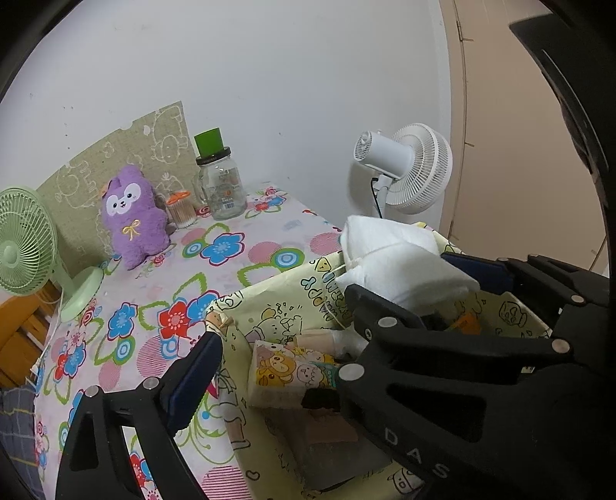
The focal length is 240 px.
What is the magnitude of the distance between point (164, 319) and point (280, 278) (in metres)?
0.227

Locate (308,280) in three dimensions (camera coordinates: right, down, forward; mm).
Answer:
(-2, 9, 173)

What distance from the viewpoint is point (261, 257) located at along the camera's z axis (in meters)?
0.354

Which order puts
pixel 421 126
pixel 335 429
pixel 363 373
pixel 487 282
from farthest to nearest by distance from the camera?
pixel 421 126
pixel 335 429
pixel 487 282
pixel 363 373

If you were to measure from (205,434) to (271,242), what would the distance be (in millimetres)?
294

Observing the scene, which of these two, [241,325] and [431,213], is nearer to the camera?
[241,325]

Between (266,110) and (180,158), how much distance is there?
0.815ft

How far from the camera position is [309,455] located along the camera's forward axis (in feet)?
0.455

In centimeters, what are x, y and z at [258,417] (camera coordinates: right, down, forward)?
(-3.1, 8.9, 12.0)

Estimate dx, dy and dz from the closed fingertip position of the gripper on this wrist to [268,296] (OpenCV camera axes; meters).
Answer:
(-0.030, -0.015, 0.036)

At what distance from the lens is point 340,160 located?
0.702 m

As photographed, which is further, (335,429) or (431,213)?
(431,213)

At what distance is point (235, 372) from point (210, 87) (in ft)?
1.941

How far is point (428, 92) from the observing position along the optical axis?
69.2 cm

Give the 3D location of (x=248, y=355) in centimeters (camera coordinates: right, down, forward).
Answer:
(-4.9, 6.7, 17.2)

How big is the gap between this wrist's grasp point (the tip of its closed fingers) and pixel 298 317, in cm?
6.0

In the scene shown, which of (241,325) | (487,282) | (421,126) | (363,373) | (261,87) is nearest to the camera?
(363,373)

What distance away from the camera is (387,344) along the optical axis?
0.075 meters

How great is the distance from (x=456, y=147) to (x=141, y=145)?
3.917ft

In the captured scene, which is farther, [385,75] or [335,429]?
[385,75]

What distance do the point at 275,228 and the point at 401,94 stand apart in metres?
0.738

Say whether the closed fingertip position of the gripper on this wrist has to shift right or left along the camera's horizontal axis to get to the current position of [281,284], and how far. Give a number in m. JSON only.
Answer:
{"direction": "left", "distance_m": 0.020}

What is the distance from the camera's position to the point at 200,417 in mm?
182

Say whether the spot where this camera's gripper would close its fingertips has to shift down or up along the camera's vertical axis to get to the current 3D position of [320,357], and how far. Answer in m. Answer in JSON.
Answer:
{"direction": "down", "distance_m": 0.026}

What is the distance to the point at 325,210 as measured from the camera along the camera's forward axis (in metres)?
0.784

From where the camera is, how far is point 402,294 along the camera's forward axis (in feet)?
0.421

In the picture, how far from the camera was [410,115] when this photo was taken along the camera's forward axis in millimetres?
726
